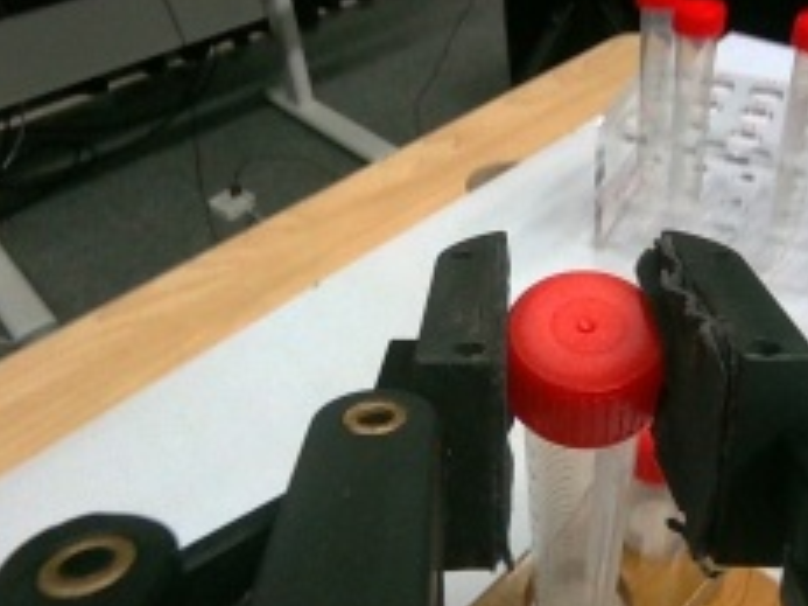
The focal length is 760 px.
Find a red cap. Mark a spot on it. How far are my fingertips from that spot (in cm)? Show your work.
Where the fingertips would meet: pixel (575, 324), depth ≈ 11.4 cm
Red cap: pixel (585, 341), depth ≈ 8.8 cm
Ahead = object depth - fingertip depth = 8.8 - 11.4 = -2.6 cm
Right of the fingertips ≈ -0.1 cm
Down from the fingertips ≈ 0.0 cm
Straight-line distance = sqrt(ahead^2 + right^2 + down^2) = sqrt((-2.6)^2 + (-0.1)^2 + 0.0^2) = 2.6 cm
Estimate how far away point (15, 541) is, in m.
0.277
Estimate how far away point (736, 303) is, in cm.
8.2
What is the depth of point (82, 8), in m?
1.437
